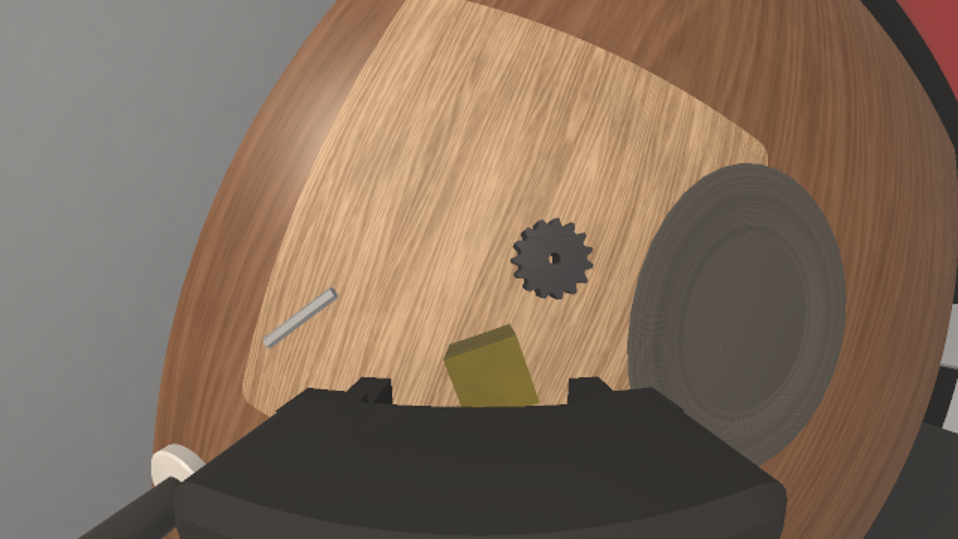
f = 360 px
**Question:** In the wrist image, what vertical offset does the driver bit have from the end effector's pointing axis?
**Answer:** Up by 2.7 centimetres

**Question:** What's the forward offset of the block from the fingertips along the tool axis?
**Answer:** 3.1 centimetres

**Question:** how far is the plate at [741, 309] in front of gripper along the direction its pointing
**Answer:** 6.8 centimetres

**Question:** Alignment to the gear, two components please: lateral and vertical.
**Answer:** Right by 3.4 centimetres, up by 6.2 centimetres

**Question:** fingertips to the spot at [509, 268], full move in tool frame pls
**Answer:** Right by 1.8 centimetres, up by 5.9 centimetres, forward by 7.2 centimetres

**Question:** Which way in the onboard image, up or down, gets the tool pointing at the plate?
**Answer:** Up

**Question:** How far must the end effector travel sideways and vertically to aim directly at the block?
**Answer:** Right by 0.5 centimetres, up by 0.7 centimetres

